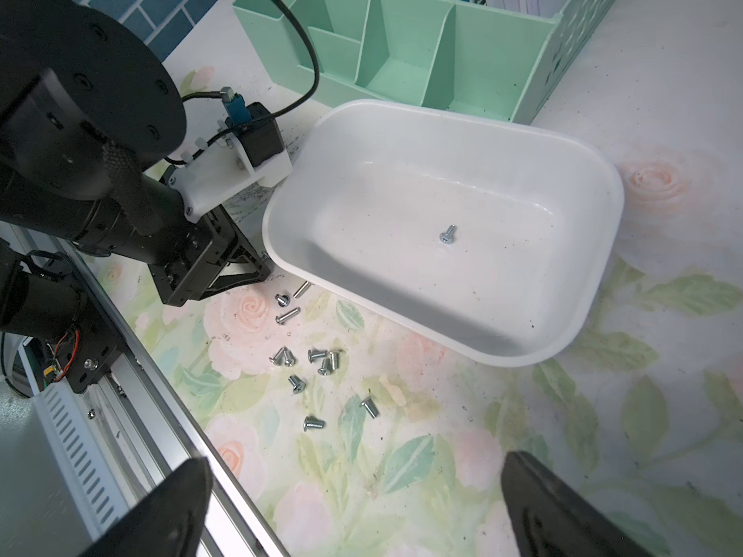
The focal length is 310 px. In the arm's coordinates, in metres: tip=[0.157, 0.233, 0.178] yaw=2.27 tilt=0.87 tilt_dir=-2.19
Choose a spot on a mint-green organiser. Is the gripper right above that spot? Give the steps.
Mint-green organiser: pixel (450, 55)
Spot straight below the gripper: (408, 437)
Error right in the image ≈ 0.063 m
Error up in the image ≈ 0.301 m
Image right, in the arm's axes = (cos(yaw), sin(yaw)) = (cos(2.27), sin(2.27)) = (-0.644, 0.765)
Image up, in the arm's axes = (-sin(yaw), cos(yaw)) = (-0.765, -0.644)
Move = error right · image right + error up · image up = 0.063 · (-0.644, 0.765) + 0.301 · (-0.765, -0.644) = (-0.271, -0.146) m
New position = tip + move = (0.157, 0.233) + (-0.271, -0.146) = (-0.114, 0.087) m
Length of the move = √((-0.271)² + (-0.146)²) = 0.308 m
Lined up (within 0.02 m)? 0.308 ≥ 0.02, so no
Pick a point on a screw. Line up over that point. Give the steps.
Screw: pixel (311, 422)
Spot straight below the gripper: (408, 437)
Error right in the image ≈ -0.081 m
Error up in the image ≈ 0.009 m
Image right, in the arm's axes = (cos(yaw), sin(yaw)) = (cos(2.27), sin(2.27)) = (-0.644, 0.765)
Image up, in the arm's axes = (-sin(yaw), cos(yaw)) = (-0.765, -0.644)
Move = error right · image right + error up · image up = -0.081 · (-0.644, 0.765) + 0.009 · (-0.765, -0.644) = (0.045, -0.068) m
New position = tip + move = (0.157, 0.233) + (0.045, -0.068) = (0.202, 0.165) m
Length of the move = √(0.045² + (-0.068)²) = 0.082 m
Lined up before moving (within 0.02 m)? 0.082 ≥ 0.02, so no
